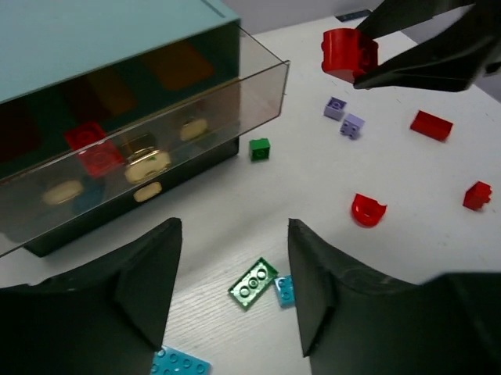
Which way should the end effector shift to line up with the green brick near (252, 282), left or right?
Looks like right.
Project the fingertip-to-green brick near (252, 282) vector onto the approach axis: how long is it?
I'd say 7.9 centimetres.
